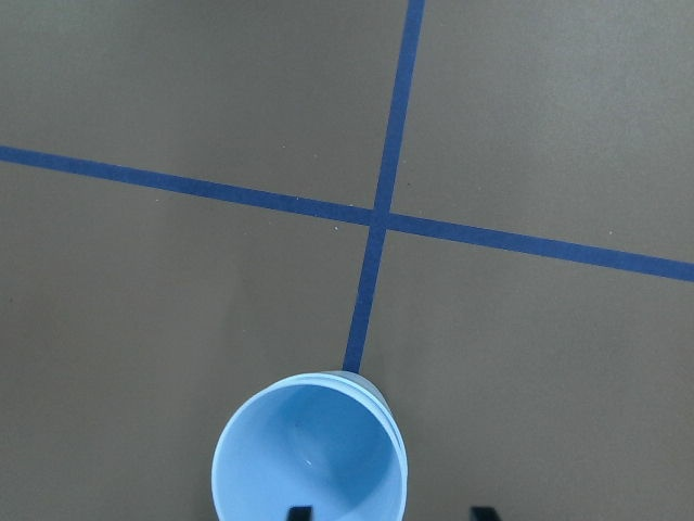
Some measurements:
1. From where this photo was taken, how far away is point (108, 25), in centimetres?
33.2
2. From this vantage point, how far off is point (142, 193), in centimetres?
31.9
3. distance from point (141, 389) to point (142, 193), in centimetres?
12.3
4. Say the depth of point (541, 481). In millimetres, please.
276
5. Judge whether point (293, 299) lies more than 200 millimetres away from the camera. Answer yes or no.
Yes.
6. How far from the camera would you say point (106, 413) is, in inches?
12.2
